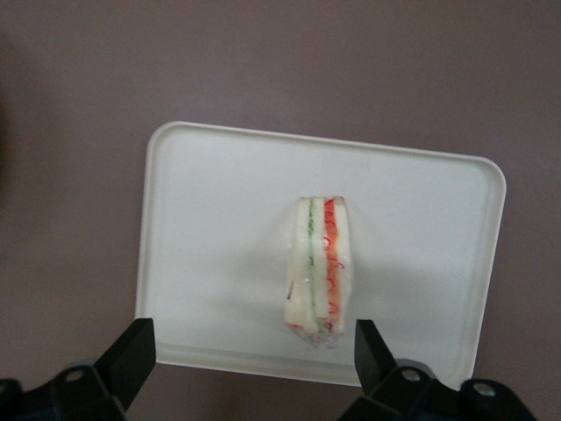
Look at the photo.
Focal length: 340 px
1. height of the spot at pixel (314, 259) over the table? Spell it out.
sixty millimetres
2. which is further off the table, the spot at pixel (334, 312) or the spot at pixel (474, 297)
the spot at pixel (334, 312)
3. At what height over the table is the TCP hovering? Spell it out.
two hundred eleven millimetres
